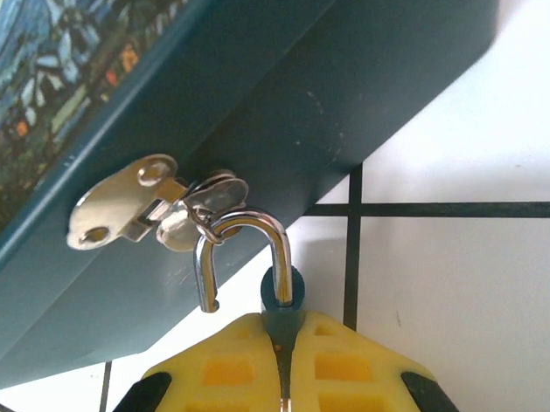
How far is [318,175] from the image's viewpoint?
94 mm

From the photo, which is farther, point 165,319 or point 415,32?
point 165,319

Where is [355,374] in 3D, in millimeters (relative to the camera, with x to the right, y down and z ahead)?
(16, 34, 69)

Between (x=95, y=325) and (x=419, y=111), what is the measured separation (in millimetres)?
106

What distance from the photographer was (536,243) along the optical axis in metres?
0.081

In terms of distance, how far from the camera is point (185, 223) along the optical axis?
0.070m

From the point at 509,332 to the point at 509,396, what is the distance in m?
0.014

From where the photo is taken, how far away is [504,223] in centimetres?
8.5

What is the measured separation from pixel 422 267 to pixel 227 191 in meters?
0.057

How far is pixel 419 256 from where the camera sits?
0.303 feet

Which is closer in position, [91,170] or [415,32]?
[91,170]

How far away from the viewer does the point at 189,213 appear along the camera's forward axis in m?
0.067

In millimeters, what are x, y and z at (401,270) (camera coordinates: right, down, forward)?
(35, 18, 94)

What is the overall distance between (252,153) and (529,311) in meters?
0.074

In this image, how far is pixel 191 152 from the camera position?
5.6 cm

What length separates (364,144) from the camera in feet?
0.311

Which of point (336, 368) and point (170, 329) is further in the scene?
point (170, 329)

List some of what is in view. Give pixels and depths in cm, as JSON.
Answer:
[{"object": "painted blue box", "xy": [260, 100], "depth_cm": 5.9}, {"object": "metal hasp", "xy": [128, 201], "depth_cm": 5.5}, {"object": "padlock", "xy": [283, 297], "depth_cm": 7.7}]
